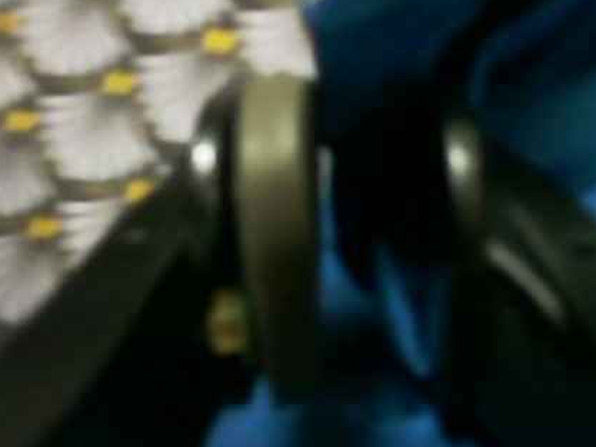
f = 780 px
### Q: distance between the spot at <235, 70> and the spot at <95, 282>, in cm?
10 centimeters

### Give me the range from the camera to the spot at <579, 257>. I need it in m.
0.08 meters

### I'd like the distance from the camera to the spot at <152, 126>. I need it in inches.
7 inches

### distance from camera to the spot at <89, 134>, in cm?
19 centimeters

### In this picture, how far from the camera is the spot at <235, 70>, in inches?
7 inches

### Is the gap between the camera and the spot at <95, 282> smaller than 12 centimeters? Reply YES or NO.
YES

